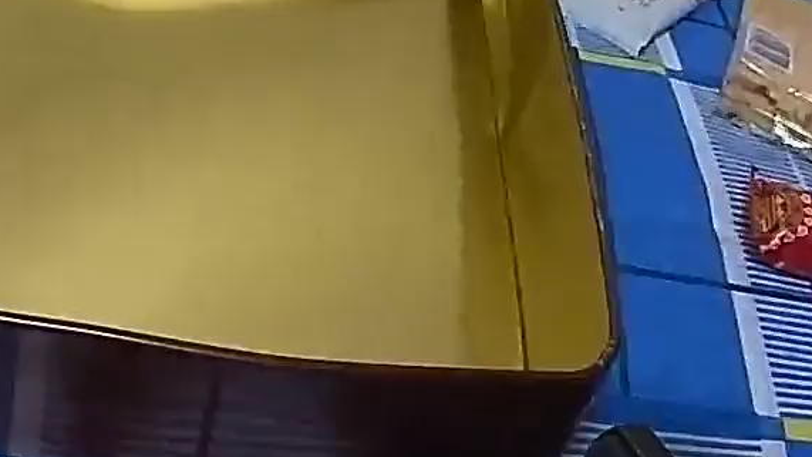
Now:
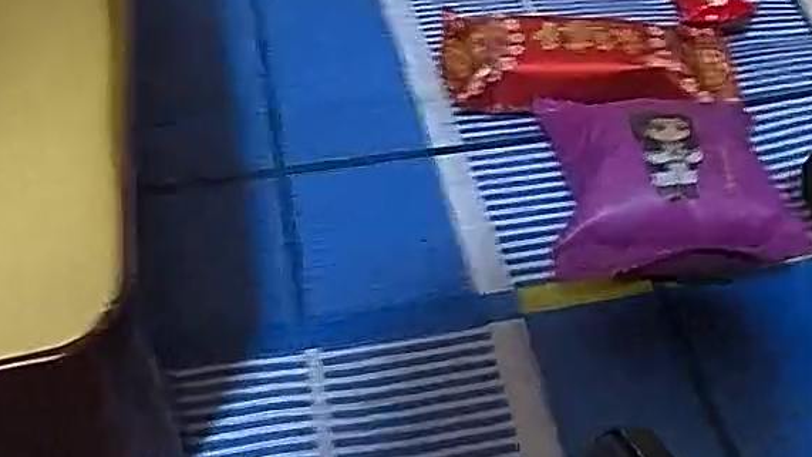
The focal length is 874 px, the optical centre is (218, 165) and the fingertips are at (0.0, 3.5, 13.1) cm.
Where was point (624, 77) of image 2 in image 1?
out of view
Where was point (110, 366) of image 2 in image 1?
[562, 400]
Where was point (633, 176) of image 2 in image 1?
out of view
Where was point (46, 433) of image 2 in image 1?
[461, 443]
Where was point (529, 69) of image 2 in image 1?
out of view
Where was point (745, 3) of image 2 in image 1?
out of view
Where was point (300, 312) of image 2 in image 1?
[624, 391]
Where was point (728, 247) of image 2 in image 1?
out of view
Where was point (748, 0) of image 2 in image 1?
out of view
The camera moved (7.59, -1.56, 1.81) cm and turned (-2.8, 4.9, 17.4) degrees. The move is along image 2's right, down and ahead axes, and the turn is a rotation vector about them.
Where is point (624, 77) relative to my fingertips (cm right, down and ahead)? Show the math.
Same point in image 1: out of view, so can't triangulate
Estimated depth ≈ 20.2 cm
Right of the camera ≈ 10.2 cm
Down from the camera ≈ -2.2 cm
From the fingertips = (right, down, depth) - fingertips = (10.2, -2.2, 20.2) - (0.0, 3.5, 13.1) = (10.2, -5.7, 7.1) cm
Between the fingers? no
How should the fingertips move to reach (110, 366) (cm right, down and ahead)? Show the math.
Same point in image 1: (562, 400)
Lens distortion: too large to triangulate
Estimated depth ≈ 12.9 cm
Right of the camera = (x - centre x) · depth / focal length = (110 - 218) · 12.9 / 874 = -1.6 cm
Down from the camera = (y - centre y) · depth / focal length = (366 - 165) · 12.9 / 874 = 3.0 cm
From the fingertips = (right, down, depth) - fingertips = (-1.6, 3.0, 12.9) - (0.0, 3.5, 13.1) = (-1.6, -0.5, -0.2) cm
Between the fingers? yes
